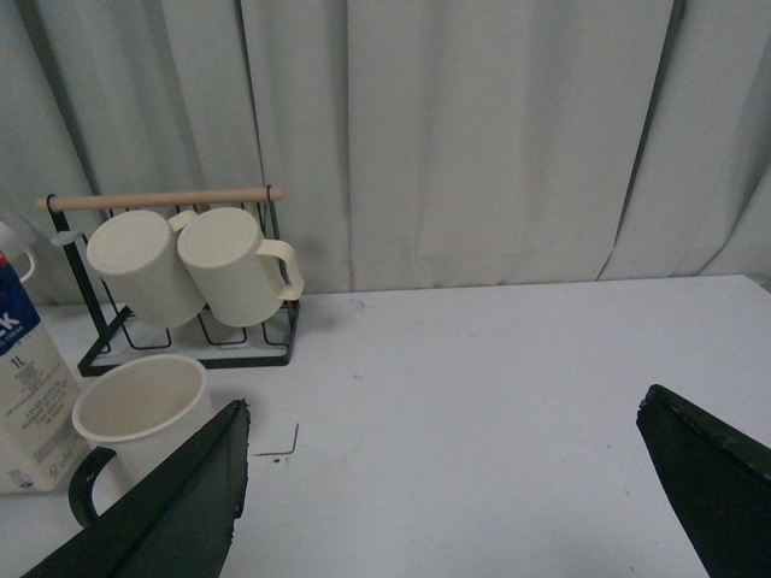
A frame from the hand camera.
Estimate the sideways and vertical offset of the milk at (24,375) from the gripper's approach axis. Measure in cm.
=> Left by 24.3 centimeters, down by 12.9 centimeters
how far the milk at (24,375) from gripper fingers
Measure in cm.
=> 32.0 centimeters
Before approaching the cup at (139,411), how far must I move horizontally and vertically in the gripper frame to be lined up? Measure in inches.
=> Left by 8.4 inches, down by 8.4 inches
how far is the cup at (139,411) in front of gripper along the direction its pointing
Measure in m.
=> 0.218 meters
